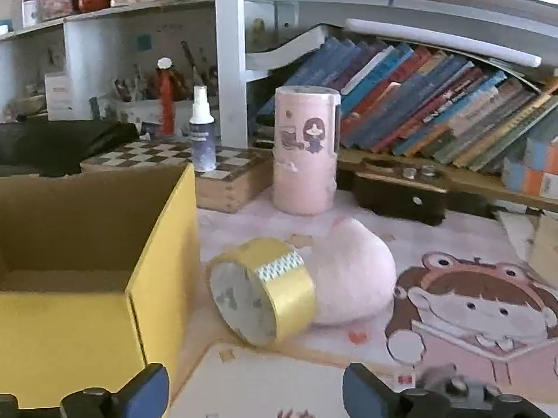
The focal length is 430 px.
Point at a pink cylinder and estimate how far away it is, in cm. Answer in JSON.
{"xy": [305, 111], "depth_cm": 51.2}
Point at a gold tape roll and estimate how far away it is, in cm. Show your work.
Position in the image: (261, 285)
Endpoints: (242, 244), (285, 338)
Apparent span = √((285 - 242)² + (338 - 244)²) = 103 px
True span ≈ 8.0 cm
Depth = focal length × true span / apparent span = 430 × 8.0 / 103 = 33.4 cm
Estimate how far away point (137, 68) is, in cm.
95.8
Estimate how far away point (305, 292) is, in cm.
33.0
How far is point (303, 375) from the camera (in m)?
0.335
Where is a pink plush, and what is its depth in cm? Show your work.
Position in the image: (350, 264)
Endpoints: (343, 220), (359, 319)
Apparent span = √((359 - 343)² + (319 - 220)²) = 100 px
True span ≈ 8.9 cm
Depth = focal length × true span / apparent span = 430 × 8.9 / 100 = 38.3 cm
